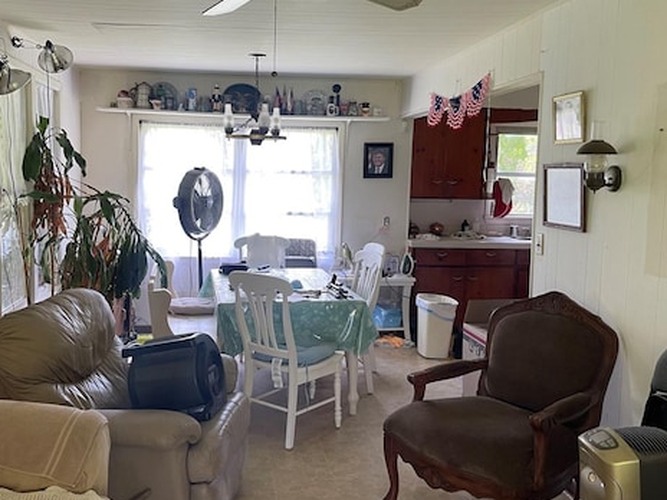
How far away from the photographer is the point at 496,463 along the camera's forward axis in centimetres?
230

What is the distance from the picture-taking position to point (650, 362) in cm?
248

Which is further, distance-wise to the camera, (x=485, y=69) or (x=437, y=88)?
(x=437, y=88)

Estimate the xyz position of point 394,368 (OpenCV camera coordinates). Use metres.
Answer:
(0.46, 0.90, 4.73)

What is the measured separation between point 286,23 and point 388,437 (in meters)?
2.26

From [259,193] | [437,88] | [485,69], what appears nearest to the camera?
[485,69]

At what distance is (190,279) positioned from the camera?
559 cm

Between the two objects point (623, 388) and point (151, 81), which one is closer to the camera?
point (623, 388)

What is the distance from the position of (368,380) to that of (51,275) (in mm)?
2237

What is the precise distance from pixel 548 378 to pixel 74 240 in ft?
9.33

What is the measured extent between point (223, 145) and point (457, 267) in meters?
2.41

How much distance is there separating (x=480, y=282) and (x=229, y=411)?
3571 millimetres

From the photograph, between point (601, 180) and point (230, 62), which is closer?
point (601, 180)

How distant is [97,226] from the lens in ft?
13.2

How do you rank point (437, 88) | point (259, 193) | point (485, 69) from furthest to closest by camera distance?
point (259, 193), point (437, 88), point (485, 69)

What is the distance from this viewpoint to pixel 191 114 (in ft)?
17.6

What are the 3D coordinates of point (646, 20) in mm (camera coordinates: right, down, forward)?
(1220, -898, 2442)

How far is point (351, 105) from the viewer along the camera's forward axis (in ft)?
18.3

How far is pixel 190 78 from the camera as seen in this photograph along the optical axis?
214 inches

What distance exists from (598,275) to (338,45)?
2.22 metres

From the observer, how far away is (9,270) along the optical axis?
3.77 meters

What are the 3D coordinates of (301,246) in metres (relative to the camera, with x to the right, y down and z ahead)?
(-0.29, -0.03, 5.51)

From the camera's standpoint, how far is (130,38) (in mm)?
3880
